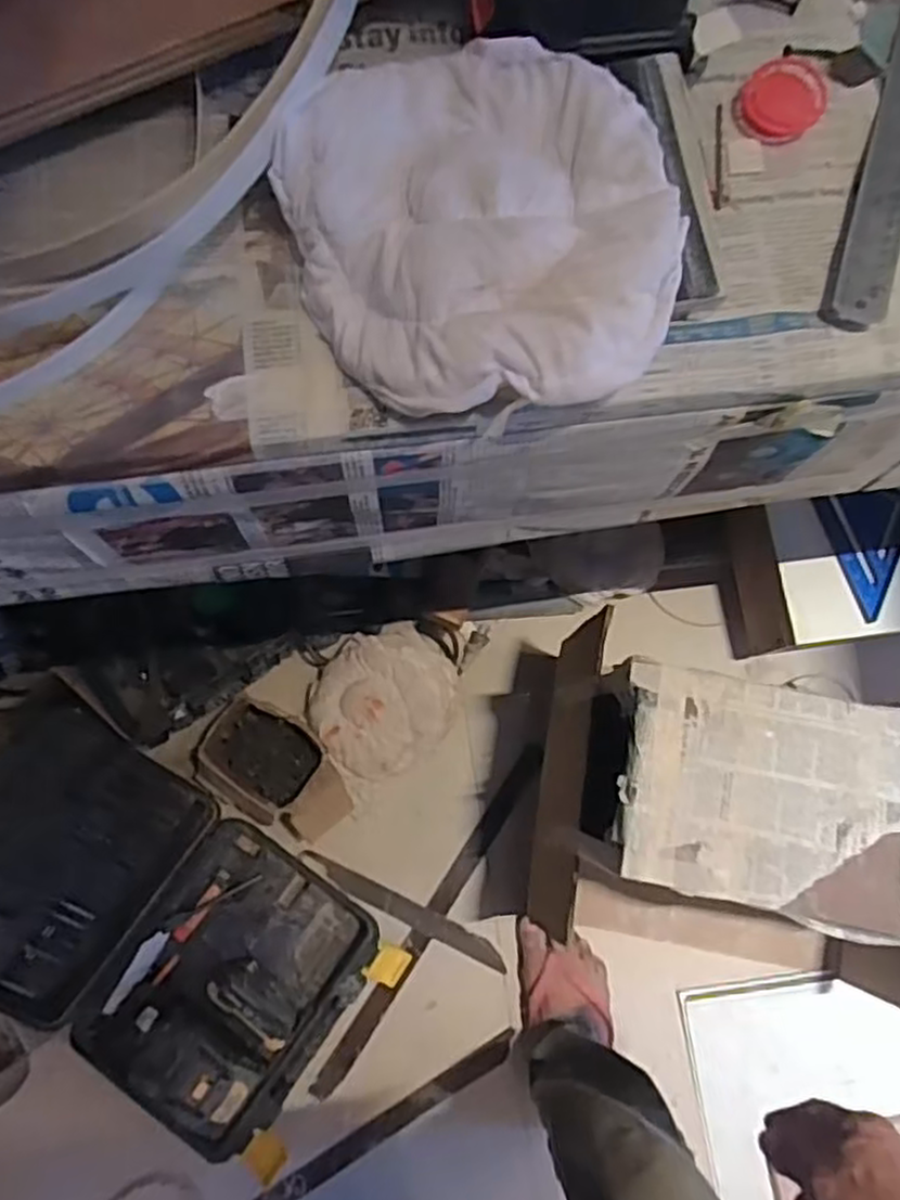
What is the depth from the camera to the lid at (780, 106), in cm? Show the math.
Edges: (732, 103), (828, 102)
Actual span across the view ~ 5.2 cm
Apparent span = sqrt((828 - 732)**2 + (103 - 102)**2) = 96 px
Focal length ~ 790 px
Distance = focal length * actual span / apparent span = 790 * 5.2 / 96 = 42.8 cm
